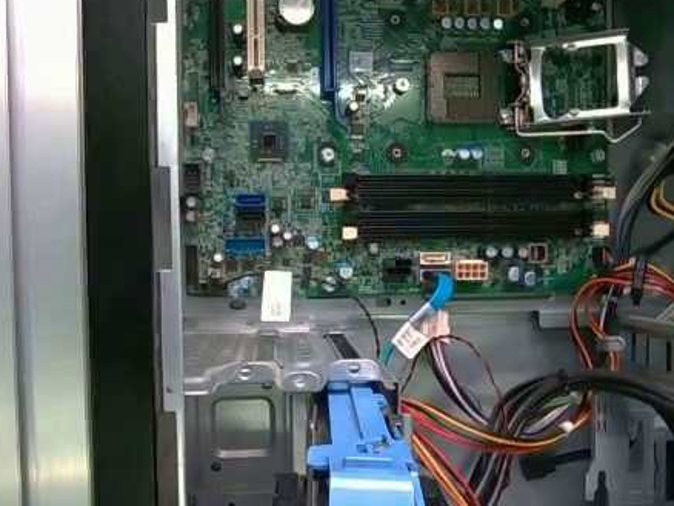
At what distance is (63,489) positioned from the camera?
348 millimetres

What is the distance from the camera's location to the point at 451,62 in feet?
1.141

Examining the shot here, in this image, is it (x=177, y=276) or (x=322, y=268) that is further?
(x=322, y=268)

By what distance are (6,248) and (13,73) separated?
0.100m

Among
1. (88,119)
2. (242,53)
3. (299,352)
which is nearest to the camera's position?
(88,119)

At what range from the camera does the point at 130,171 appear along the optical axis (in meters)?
0.181

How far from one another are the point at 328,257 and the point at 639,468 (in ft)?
0.652

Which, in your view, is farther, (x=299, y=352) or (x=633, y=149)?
(x=633, y=149)

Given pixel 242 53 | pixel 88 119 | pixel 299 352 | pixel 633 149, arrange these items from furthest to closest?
pixel 633 149 → pixel 242 53 → pixel 299 352 → pixel 88 119

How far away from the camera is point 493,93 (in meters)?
0.351

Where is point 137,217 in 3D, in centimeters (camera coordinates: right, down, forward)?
(-6.0, -1.1, 18.1)

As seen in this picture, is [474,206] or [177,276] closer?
[177,276]

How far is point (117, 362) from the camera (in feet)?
0.592

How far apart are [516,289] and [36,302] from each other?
0.915 ft

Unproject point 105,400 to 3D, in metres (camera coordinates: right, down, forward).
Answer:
(-0.070, 0.045, 0.180)

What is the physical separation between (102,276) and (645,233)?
1.052 feet

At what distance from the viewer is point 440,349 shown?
342 mm

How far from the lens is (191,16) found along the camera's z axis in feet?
1.098

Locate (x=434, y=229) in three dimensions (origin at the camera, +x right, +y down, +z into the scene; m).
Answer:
(0.055, -0.013, 0.344)

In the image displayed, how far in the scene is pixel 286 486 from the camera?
0.139 meters

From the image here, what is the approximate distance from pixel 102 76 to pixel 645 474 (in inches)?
12.53

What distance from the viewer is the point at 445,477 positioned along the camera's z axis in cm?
29.2

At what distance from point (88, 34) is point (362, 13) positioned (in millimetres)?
202
